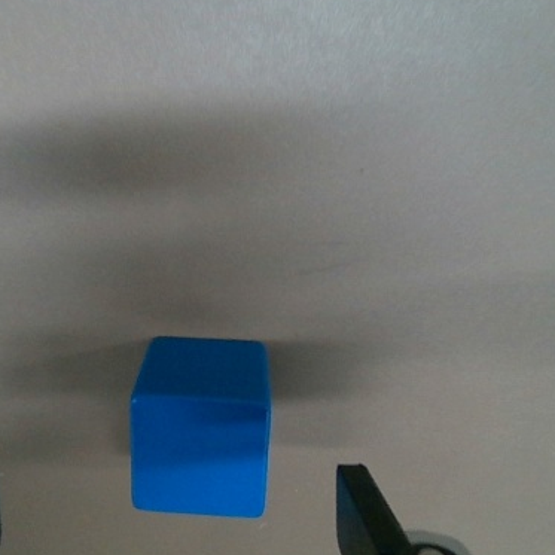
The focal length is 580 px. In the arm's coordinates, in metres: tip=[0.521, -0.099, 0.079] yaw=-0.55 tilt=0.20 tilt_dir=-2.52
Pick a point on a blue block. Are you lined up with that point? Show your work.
Blue block: pixel (201, 423)
Going straight down, the gripper lands at: (185, 390)
Gap right in the picture: about 0.007 m
Gap up in the picture: about -0.010 m
Picture right, in the arm's axes = (cos(yaw), sin(yaw)) = (cos(-0.55), sin(-0.55)) = (0.853, -0.523)
Picture up, in the arm's axes = (-sin(yaw), cos(yaw)) = (0.523, 0.853)
Move = gap right * picture right + gap up * picture up = 0.007 * (0.853, -0.523) + (-0.010) * (0.523, 0.853) = (0.001, -0.012) m
Goal = tip + move = (0.521, -0.099) + (0.001, -0.012) = (0.522, -0.111) m
Distance to move = sqrt(0.001^2 + (-0.012)^2) = 0.012 m
Lined up (within 0.02 m)? 0.012 < 0.02, so yes
